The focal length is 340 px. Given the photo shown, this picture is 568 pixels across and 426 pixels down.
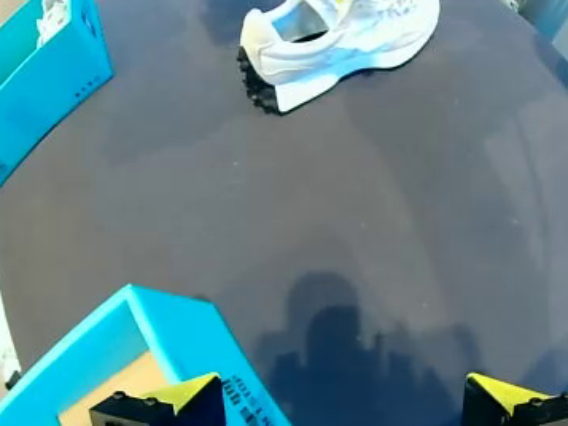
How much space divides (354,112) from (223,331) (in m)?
0.278

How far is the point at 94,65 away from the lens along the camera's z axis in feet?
1.427

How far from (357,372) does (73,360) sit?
0.836 ft

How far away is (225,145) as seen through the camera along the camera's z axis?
38.7 centimetres

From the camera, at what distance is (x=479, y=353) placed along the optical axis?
0.268m

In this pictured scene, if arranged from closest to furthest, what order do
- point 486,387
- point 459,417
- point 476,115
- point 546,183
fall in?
point 486,387 < point 459,417 < point 546,183 < point 476,115

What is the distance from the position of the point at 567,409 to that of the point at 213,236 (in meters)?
0.334

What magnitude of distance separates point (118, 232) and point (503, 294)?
43.9 centimetres

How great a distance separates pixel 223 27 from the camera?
46.6cm

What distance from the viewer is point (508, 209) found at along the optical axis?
311mm

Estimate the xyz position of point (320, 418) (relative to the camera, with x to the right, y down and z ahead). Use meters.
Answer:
(0.028, 0.194, 0.274)

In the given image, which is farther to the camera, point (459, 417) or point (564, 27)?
point (564, 27)

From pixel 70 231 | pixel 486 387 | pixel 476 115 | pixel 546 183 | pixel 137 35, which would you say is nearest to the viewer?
pixel 486 387

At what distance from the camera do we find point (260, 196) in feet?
1.174

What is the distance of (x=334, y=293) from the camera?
0.313m

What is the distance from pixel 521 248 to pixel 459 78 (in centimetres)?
23.5

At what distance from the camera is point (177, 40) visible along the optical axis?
47.4 centimetres

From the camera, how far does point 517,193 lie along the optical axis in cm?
31.5

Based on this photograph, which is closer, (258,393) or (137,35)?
(258,393)

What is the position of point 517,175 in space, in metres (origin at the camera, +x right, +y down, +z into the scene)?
(0.267, -0.052, 0.321)

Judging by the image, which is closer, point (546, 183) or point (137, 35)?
point (546, 183)

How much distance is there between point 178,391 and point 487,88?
1.518 ft

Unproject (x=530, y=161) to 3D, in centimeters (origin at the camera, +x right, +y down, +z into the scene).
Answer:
(29.2, -7.3, 32.4)
